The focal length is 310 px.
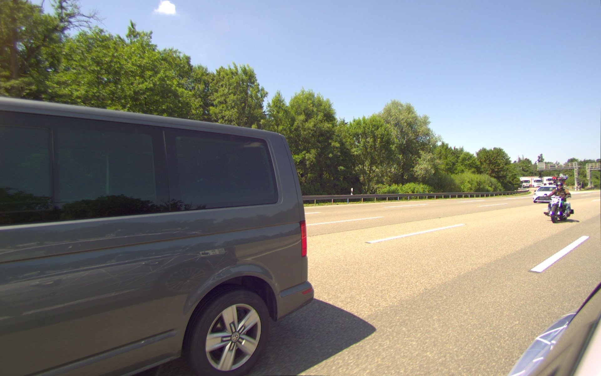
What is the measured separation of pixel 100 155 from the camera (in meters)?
1.86

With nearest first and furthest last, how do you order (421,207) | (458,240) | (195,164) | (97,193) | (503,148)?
(97,193) < (195,164) < (458,240) < (421,207) < (503,148)

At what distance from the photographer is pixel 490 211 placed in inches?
671

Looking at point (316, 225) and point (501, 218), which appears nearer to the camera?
point (316, 225)

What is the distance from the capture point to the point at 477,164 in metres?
70.8

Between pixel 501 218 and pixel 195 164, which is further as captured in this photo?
pixel 501 218

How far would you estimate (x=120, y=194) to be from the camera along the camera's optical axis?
1.87m

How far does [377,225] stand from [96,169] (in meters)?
10.3

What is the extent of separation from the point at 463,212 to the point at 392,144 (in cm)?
1983

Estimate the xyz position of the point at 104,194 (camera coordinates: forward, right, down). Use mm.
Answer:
(1813, -1120, 54)

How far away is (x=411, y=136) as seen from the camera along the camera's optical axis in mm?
48162

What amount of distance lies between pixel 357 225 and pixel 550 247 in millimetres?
5376

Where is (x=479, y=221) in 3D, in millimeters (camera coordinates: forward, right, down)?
(12305, 7236, 1404)

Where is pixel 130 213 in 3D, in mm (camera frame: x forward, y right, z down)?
(1879, -1000, 170)

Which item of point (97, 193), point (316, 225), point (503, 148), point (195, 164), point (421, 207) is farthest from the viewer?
point (503, 148)

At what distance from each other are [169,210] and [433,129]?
5335cm

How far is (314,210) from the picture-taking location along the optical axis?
61.9 feet

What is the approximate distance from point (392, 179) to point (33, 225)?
52772 millimetres

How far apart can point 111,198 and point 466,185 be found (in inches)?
2503

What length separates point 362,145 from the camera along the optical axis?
3614 centimetres

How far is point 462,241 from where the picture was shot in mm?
8202

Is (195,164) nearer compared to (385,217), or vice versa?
(195,164)

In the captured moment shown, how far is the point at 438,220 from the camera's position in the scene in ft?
42.5
